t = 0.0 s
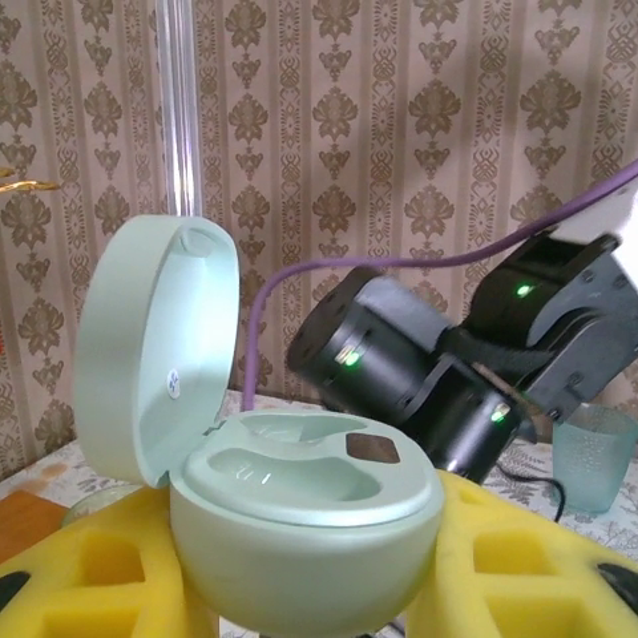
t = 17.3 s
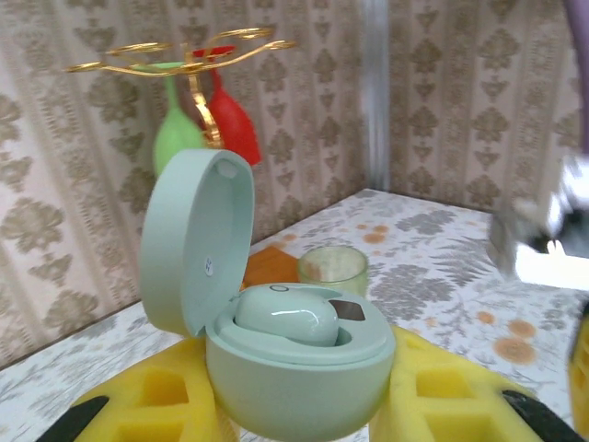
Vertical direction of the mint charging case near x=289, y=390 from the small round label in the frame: down
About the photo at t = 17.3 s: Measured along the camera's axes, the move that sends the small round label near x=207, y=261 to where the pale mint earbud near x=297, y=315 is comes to 0.021 meters to the right, 0.008 meters down and 0.017 meters back.
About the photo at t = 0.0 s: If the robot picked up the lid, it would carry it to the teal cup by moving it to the right in the frame.
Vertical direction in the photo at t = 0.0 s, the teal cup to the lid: up.
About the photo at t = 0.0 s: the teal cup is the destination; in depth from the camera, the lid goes farther
